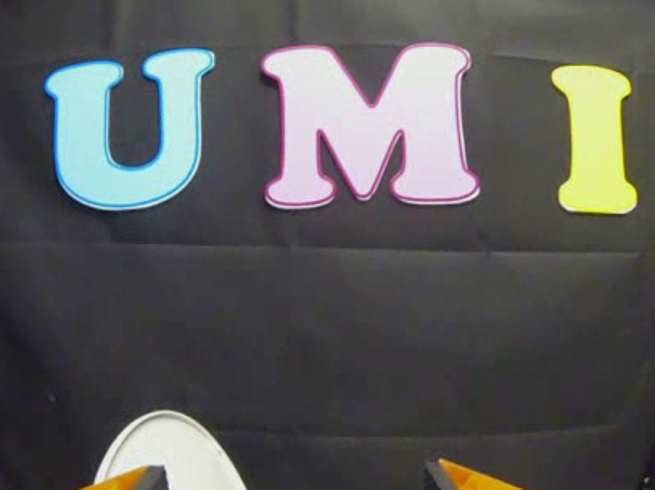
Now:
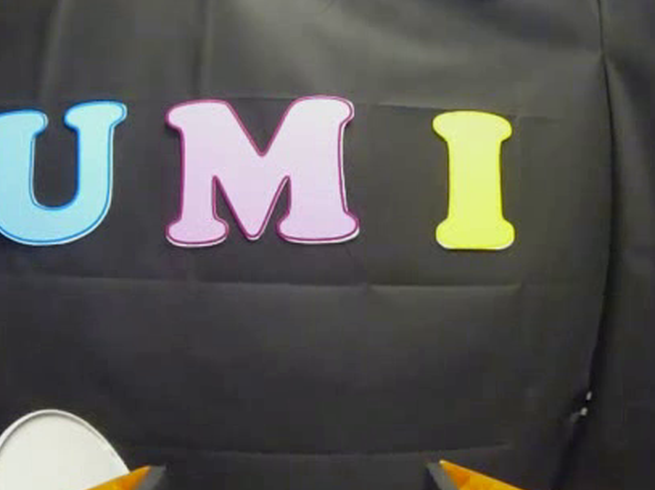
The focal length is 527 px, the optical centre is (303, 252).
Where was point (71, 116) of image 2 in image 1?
[151, 66]
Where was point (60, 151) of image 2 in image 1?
[139, 105]
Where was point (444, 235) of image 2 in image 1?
[567, 196]
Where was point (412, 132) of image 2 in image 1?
[531, 85]
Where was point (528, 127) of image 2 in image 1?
[647, 85]
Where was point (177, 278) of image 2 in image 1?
[276, 244]
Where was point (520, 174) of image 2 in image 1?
[642, 134]
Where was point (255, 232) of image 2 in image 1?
[365, 191]
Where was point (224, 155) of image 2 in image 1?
[329, 106]
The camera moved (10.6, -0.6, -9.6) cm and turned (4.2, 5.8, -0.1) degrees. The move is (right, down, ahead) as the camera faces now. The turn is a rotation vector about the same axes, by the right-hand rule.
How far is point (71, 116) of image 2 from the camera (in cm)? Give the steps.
Match in image 1: (151, 66)
Lens distortion: too large to triangulate
Depth ≈ 96.8 cm
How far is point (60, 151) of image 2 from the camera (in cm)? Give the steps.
Match in image 1: (139, 105)
Lens distortion: too large to triangulate
Depth ≈ 96.6 cm
